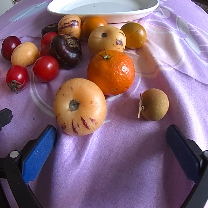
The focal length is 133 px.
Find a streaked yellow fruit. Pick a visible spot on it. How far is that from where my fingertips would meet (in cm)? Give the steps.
Where the fingertips would meet: at (112, 125), depth ≈ 12.9 cm
Streaked yellow fruit: at (80, 106), depth ≈ 9.8 cm
Forward = object depth - fingertip depth = 9.8 - 12.9 = -3.1 cm
Right of the fingertips ≈ -2.5 cm
Down from the fingertips ≈ -2.4 cm
Straight-line distance = sqrt(forward^2 + right^2 + down^2) = sqrt((-3.1)^2 + (-2.5)^2 + (-2.4)^2) = 4.6 cm
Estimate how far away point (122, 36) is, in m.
0.144
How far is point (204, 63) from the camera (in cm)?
17.0
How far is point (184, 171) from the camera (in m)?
0.067
